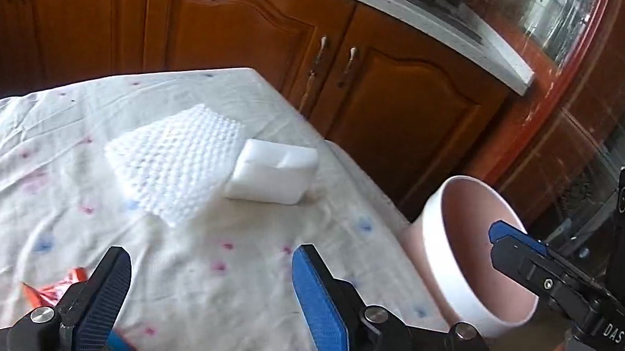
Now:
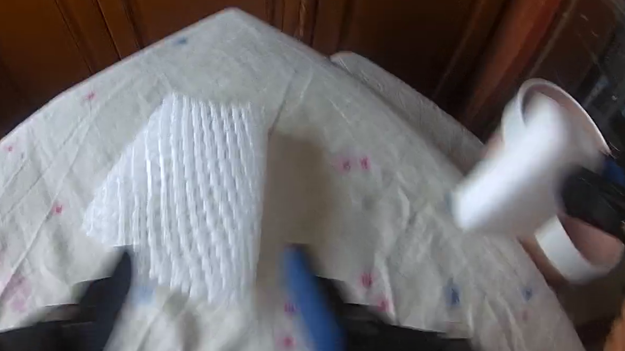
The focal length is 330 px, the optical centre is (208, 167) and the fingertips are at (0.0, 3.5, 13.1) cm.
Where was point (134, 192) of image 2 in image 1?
[149, 148]
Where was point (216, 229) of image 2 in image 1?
[195, 186]
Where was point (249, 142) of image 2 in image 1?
[232, 144]
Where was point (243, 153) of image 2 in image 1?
[226, 149]
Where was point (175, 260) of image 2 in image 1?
[160, 194]
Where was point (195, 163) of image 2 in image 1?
[195, 141]
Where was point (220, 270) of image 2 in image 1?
[188, 209]
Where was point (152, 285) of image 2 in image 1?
[139, 203]
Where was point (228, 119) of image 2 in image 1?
[224, 125]
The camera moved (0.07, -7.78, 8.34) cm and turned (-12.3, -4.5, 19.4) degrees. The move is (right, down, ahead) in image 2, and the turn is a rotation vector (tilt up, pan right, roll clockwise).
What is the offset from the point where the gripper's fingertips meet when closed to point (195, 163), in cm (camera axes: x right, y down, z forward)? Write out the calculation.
Match in image 1: (195, 141)
Lens distortion: small
Corrected for the turn = (195, 141) rotated by (12.3, 4.5, -19.4) degrees = (200, 70)
Disparity in y = 70 - 163 = -93 px
Pixels from centre = 70 - 167 = -97 px
Depth = (focal length * move down - pixels from centre * move ahead) / disparity = (330 * (-7.78) - (-97) * 8.34) / (-93) = (-2567.4 - (-808.98)) / (-93) = -1758.42 / (-93) = 18.9 cm
Right of the camera = (x - centre x) * depth / focal length = (195 - 208) * 18.9 / 330 = -0.7 cm
Down from the camera = (y - centre y) * depth / focal length = (163 - 167) * 18.9 / 330 = -0.2 cm
Offset = (right, down, depth) - fingertips = (-0.7, -0.2, 18.9) - (0.0, 3.5, 13.1) = (-0.7, -3.7, 5.8) cm
Would closing now pinch that exact spot? no
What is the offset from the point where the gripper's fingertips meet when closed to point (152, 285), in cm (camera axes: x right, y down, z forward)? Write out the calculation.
Match in image 1: (139, 203)
Lens distortion: small
Corrected for the turn = (139, 203) rotated by (12.3, 4.5, -19.4) degrees = (169, 149)
Disparity in y = 149 - 285 = -136 px
Pixels from centre = 149 - 167 = -18 px
Depth = (focal length * move down - pixels from centre * move ahead) / disparity = (330 * (-7.78) - (-18) * 8.34) / (-136) = (-2567.4 - (-150.12)) / (-136) = -2417.28 / (-136) = 17.8 cm
Right of the camera ~ -3.2 cm
Down from the camera ~ 6.8 cm
Offset = (right, down, depth) - fingertips = (-3.2, 6.8, 17.8) - (0.0, 3.5, 13.1) = (-3.2, 3.3, 4.7) cm
Would closing now pinch that exact spot? no
